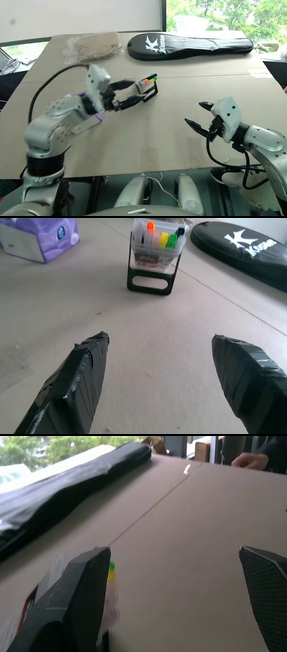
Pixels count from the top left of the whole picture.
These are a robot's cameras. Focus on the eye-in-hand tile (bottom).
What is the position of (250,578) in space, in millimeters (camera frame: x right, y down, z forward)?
(44, 14, 92)

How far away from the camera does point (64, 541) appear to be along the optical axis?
34.8cm

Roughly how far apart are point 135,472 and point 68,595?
536mm

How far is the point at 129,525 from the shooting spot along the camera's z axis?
0.380 m

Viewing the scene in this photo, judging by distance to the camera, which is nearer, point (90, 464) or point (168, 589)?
point (168, 589)

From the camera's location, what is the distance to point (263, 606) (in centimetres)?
8.0

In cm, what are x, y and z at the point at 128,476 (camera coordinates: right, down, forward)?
(-3.5, -16.1, 55.0)

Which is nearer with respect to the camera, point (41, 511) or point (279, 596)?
point (279, 596)

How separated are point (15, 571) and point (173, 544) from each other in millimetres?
214

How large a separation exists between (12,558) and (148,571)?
0.612ft

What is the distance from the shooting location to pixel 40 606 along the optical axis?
2.46 inches

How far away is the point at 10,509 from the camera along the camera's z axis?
0.355 metres

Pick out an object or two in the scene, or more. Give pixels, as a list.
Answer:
- holder [109,590]

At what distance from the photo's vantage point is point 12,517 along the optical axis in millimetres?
335

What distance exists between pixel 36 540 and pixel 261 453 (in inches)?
25.48

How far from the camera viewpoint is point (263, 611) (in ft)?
0.261

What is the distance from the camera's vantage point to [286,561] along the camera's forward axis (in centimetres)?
7.5

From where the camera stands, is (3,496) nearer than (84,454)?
Yes
